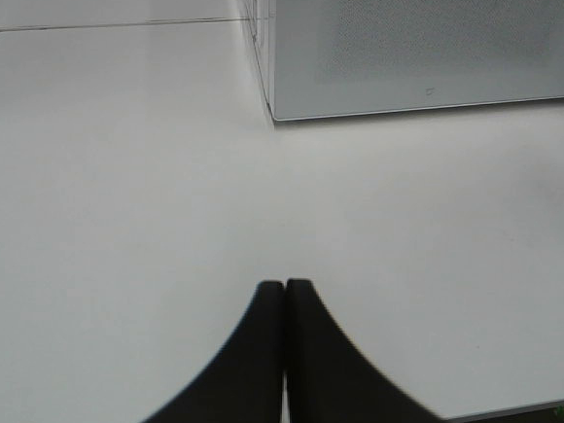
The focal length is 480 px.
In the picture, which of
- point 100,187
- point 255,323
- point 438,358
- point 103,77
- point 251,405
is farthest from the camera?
point 103,77

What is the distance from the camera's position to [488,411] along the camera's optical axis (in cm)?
35.5

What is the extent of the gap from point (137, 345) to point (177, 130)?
0.25m

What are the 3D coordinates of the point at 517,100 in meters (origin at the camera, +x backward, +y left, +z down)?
(-0.562, -0.277, -0.130)

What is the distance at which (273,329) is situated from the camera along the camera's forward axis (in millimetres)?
93

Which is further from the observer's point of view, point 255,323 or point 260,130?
point 260,130

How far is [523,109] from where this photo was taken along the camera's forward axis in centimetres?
57.0

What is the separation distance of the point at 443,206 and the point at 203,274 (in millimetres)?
241

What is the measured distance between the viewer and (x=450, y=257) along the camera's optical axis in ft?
1.43

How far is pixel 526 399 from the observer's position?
0.36 meters

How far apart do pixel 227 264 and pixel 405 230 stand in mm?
169

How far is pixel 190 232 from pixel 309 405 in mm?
388

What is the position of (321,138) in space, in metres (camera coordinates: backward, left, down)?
(-0.532, -0.044, -0.081)

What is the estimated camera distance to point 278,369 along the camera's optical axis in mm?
82

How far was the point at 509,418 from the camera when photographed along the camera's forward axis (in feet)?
1.18

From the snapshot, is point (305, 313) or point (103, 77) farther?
point (103, 77)

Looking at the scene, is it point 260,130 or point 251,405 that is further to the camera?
point 260,130

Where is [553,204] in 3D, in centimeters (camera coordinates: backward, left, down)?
(-47.8, -26.9, -0.7)

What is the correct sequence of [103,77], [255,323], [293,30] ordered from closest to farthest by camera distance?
[255,323], [293,30], [103,77]

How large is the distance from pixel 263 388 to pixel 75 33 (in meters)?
0.70

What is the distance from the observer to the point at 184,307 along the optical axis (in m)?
0.40

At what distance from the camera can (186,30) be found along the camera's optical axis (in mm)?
665

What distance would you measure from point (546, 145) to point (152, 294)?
0.44 meters
